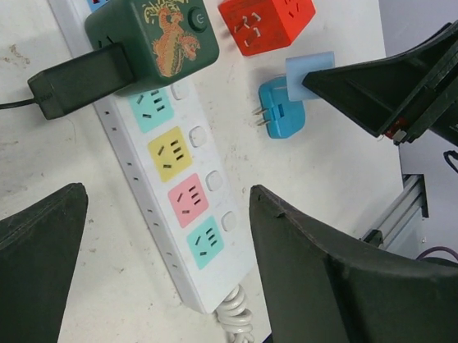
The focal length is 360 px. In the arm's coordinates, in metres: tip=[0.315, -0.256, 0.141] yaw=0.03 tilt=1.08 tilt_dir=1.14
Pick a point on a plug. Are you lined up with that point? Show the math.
Plug: pixel (153, 19)
Spot straight below the gripper: (54, 177)
Error right in the picture ≈ 0.020 m
Error up in the picture ≈ 0.089 m
Picture right, in the arm's axes = (cos(yaw), sin(yaw)) = (cos(0.03), sin(0.03)) = (1.000, 0.030)
Picture up, in the arm's axes = (-sin(yaw), cos(yaw)) = (-0.030, 1.000)
Move = error right · picture right + error up · picture up = 0.020 · (1.000, 0.030) + 0.089 · (-0.030, 1.000) = (0.017, 0.090) m
Target = tip + move = (0.315, -0.256) + (0.017, 0.090) = (0.332, -0.166) m
Distance to move = √(0.017² + 0.090²) = 0.092 m
Lined up (within 0.02 m)? 0.092 ≥ 0.02, so no
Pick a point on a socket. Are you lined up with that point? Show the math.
Socket: pixel (169, 152)
Spot straight below the gripper: (54, 177)
Error right in the picture ≈ 0.078 m
Error up in the picture ≈ 0.019 m
Picture right, in the arm's axes = (cos(yaw), sin(yaw)) = (cos(0.03), sin(0.03)) = (1.000, 0.030)
Picture up, in the arm's axes = (-sin(yaw), cos(yaw)) = (-0.030, 1.000)
Move = error right · picture right + error up · picture up = 0.078 · (1.000, 0.030) + 0.019 · (-0.030, 1.000) = (0.077, 0.021) m
Target = tip + move = (0.315, -0.256) + (0.077, 0.021) = (0.392, -0.235) m
Distance to move = √(0.077² + 0.021²) = 0.080 m
Lined up (within 0.02 m)? 0.080 ≥ 0.02, so no
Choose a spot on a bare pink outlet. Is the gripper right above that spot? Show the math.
Bare pink outlet: pixel (186, 195)
Spot straight below the gripper: (54, 177)
Error right in the picture ≈ 0.097 m
Error up in the picture ≈ -0.017 m
Picture right, in the arm's axes = (cos(yaw), sin(yaw)) = (cos(0.03), sin(0.03)) = (1.000, 0.030)
Picture up, in the arm's axes = (-sin(yaw), cos(yaw)) = (-0.030, 1.000)
Move = error right · picture right + error up · picture up = 0.097 · (1.000, 0.030) + (-0.017) · (-0.030, 1.000) = (0.098, -0.014) m
Target = tip + move = (0.315, -0.256) + (0.098, -0.014) = (0.413, -0.270) m
Distance to move = √(0.098² + (-0.014)²) = 0.099 m
Lined up (within 0.02 m)? 0.099 ≥ 0.02, so no
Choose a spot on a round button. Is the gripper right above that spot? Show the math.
Round button: pixel (199, 20)
Spot straight below the gripper: (54, 177)
Error right in the picture ≈ 0.051 m
Error up in the picture ≈ 0.096 m
Picture right, in the arm's axes = (cos(yaw), sin(yaw)) = (cos(0.03), sin(0.03)) = (1.000, 0.030)
Picture up, in the arm's axes = (-sin(yaw), cos(yaw)) = (-0.030, 1.000)
Move = error right · picture right + error up · picture up = 0.051 · (1.000, 0.030) + 0.096 · (-0.030, 1.000) = (0.048, 0.098) m
Target = tip + move = (0.315, -0.256) + (0.048, 0.098) = (0.363, -0.158) m
Distance to move = √(0.048² + 0.098²) = 0.109 m
Lined up (within 0.02 m)? 0.109 ≥ 0.02, so no
